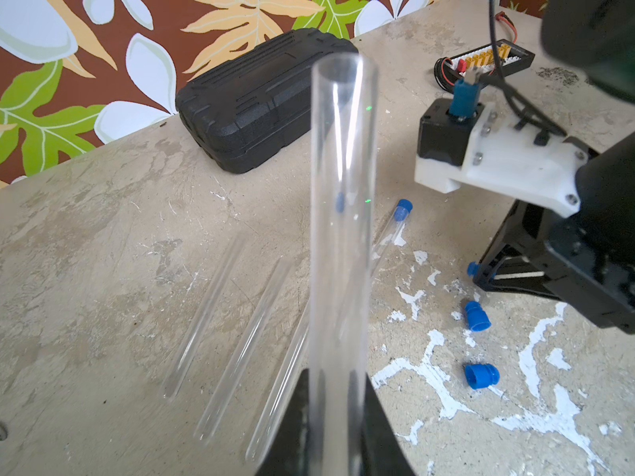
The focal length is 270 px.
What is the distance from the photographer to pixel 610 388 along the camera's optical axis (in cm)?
18.7

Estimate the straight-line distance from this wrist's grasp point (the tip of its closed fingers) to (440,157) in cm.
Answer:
13.9

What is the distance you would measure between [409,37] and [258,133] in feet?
1.308

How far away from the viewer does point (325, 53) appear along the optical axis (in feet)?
1.198

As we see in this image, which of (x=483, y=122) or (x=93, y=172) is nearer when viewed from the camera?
(x=483, y=122)

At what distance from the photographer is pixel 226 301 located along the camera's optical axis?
10.47 inches

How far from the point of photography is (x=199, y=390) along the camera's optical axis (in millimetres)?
228

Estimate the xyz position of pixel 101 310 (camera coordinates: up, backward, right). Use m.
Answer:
(-0.067, -0.279, -0.213)

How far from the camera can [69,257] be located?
0.320 m

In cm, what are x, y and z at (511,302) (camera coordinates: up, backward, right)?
(-5.4, -22.8, 17.3)

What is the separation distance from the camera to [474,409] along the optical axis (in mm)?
193

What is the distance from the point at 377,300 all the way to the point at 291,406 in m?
0.185

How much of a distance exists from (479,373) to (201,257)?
0.905ft

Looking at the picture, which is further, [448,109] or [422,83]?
[422,83]

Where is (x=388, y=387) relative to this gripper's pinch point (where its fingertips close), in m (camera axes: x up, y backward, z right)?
(-0.061, -0.113, 0.050)

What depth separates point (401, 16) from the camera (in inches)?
22.95

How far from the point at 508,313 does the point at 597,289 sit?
0.359 feet

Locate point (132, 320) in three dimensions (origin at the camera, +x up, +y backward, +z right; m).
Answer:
(-0.074, -0.268, -0.177)

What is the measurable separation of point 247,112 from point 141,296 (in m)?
0.218

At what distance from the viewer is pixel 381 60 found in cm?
47.3

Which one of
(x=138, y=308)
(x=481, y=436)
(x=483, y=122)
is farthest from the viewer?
(x=138, y=308)

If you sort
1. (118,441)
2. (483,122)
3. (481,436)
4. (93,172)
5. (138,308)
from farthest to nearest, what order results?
(93,172) > (138,308) > (118,441) > (481,436) > (483,122)

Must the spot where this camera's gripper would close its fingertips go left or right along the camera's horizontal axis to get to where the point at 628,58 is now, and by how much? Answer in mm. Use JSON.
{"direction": "right", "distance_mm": 81}

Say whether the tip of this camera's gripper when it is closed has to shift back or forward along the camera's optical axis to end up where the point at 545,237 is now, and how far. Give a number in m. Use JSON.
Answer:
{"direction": "forward", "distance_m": 0.036}

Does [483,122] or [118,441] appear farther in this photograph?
[118,441]

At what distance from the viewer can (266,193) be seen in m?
0.334

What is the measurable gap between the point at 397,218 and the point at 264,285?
15.2 centimetres
